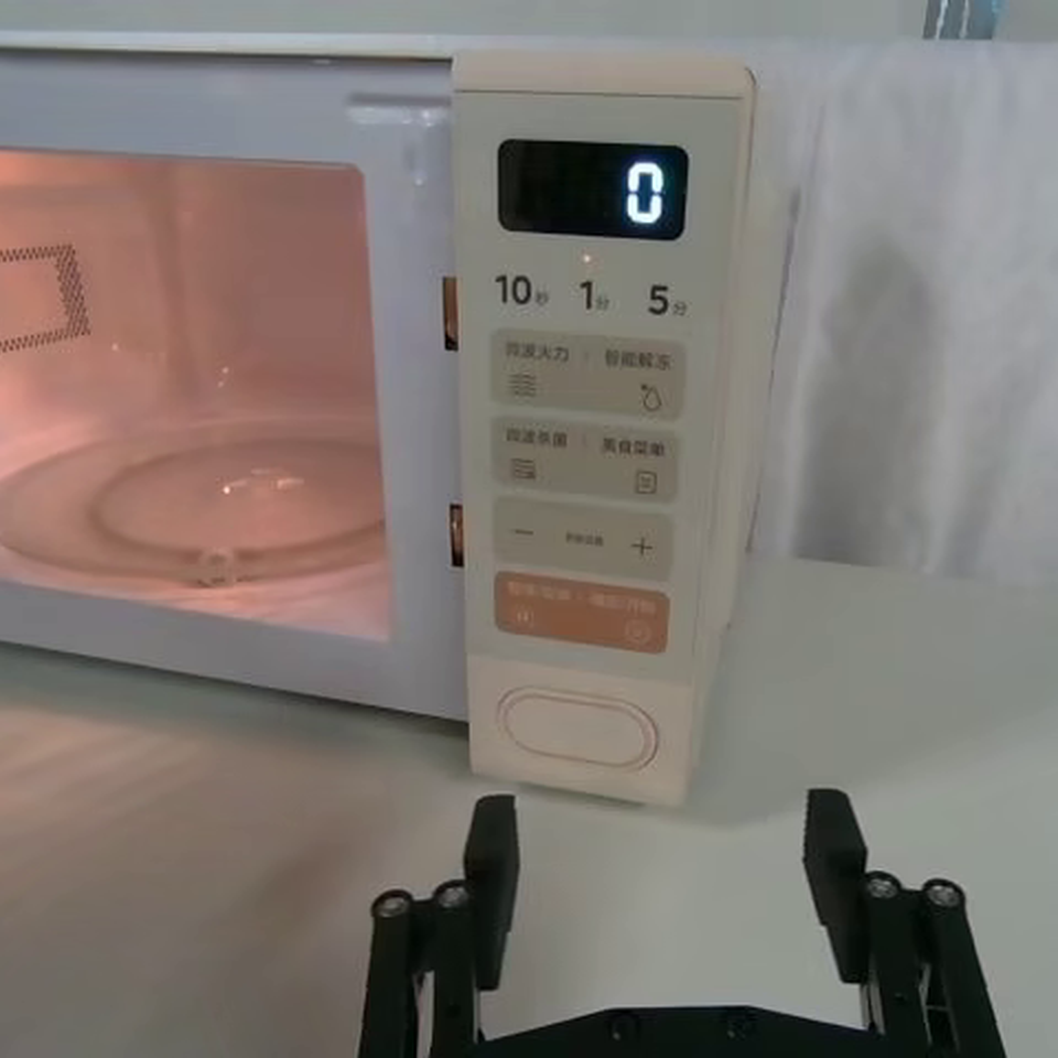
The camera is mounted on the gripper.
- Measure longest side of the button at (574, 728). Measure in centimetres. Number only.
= 5.8
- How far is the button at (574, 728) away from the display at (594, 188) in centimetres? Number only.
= 17.7
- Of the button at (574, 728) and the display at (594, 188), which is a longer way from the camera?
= button
